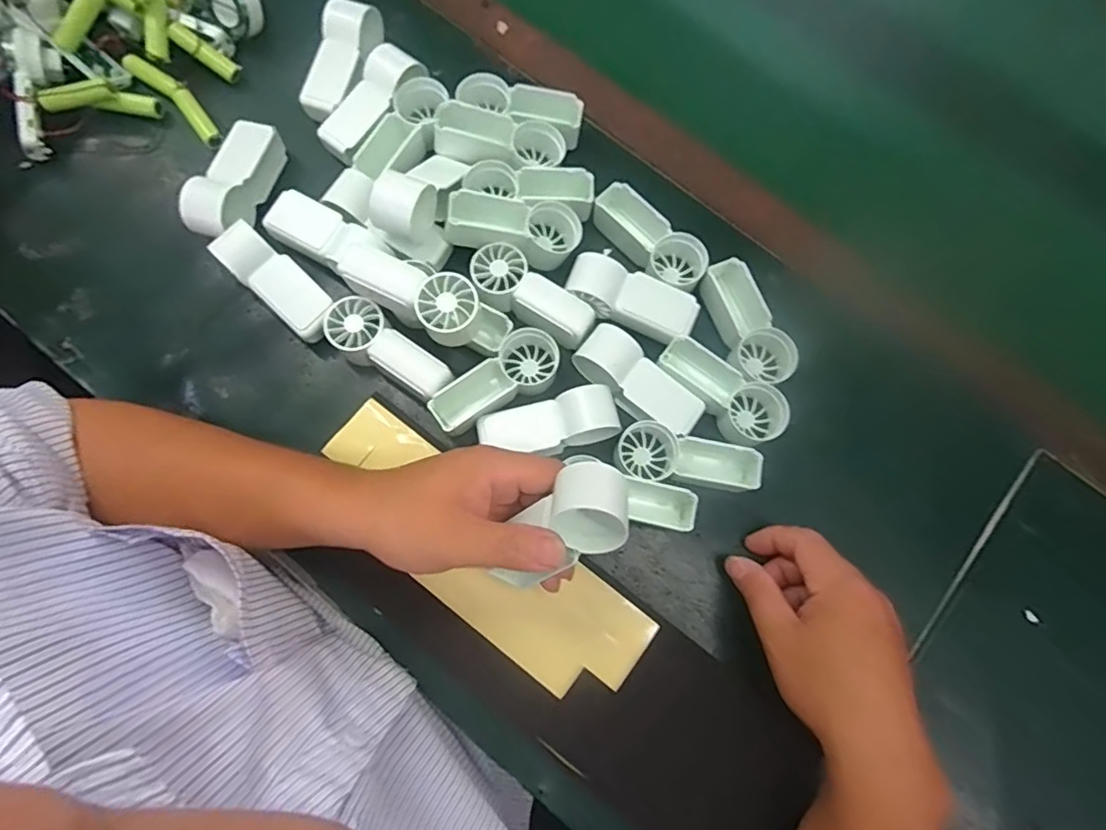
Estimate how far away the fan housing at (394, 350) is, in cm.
39.4
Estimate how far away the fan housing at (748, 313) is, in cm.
40.8
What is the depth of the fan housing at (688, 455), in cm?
38.9
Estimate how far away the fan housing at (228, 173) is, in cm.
41.5
